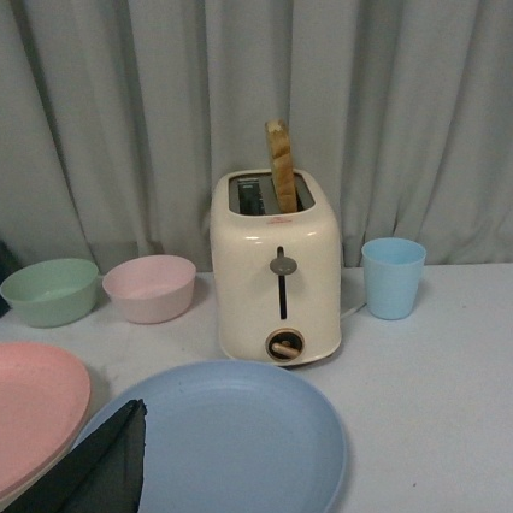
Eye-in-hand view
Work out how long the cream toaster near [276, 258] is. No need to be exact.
Roughly 0.19 m at its longest.
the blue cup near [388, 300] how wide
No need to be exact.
Something like 0.07 m.
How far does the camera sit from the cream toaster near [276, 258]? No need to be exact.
The cream toaster near [276, 258] sits about 0.44 m away.
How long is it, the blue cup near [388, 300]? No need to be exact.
Around 0.10 m, longest side.
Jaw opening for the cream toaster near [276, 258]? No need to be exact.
Looks like 0.12 m.
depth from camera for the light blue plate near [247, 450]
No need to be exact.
0.42 m.
